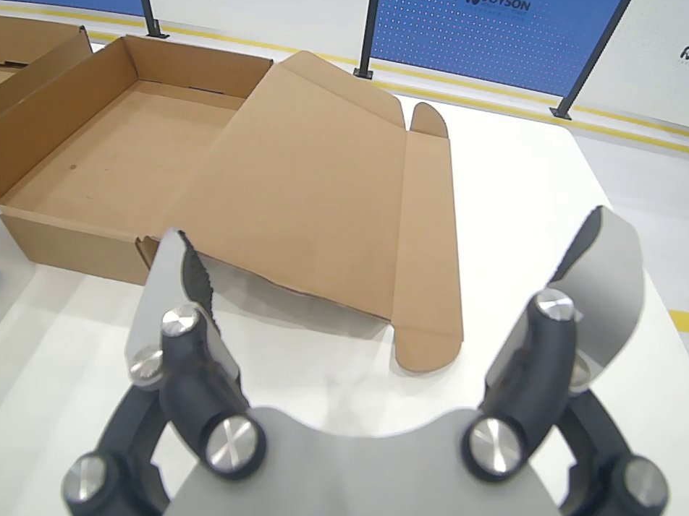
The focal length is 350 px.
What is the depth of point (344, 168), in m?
0.390
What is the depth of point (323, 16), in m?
2.249
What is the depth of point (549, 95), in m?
2.504
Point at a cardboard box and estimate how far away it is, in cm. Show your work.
Pixel: (295, 175)
Opposite edges: (10, 110), (456, 239)
Apparent size = √((456 − 10)² + (239 − 110)²) = 464 px
True size ≈ 48.6 cm
Distance from the camera = focal length × true size ÷ apparent size = 350 × 48.6 ÷ 464 = 36.7 cm
